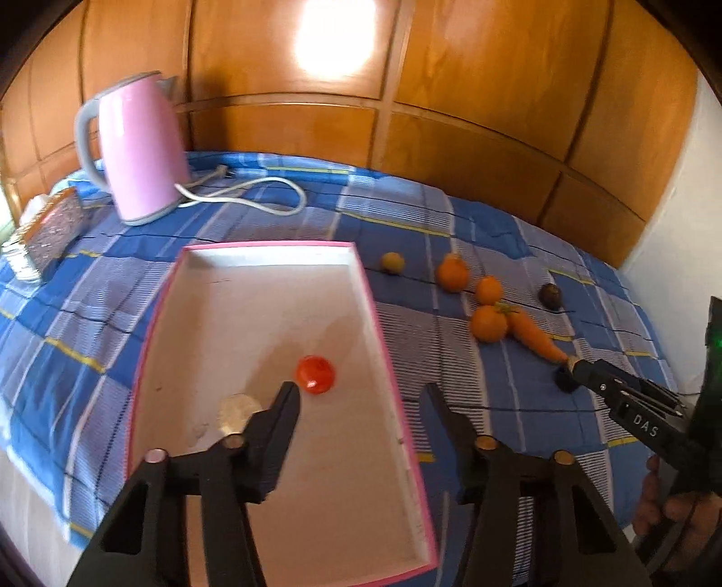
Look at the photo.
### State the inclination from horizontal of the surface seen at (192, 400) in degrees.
1

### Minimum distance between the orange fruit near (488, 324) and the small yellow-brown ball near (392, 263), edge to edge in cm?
9.5

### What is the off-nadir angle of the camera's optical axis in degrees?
45

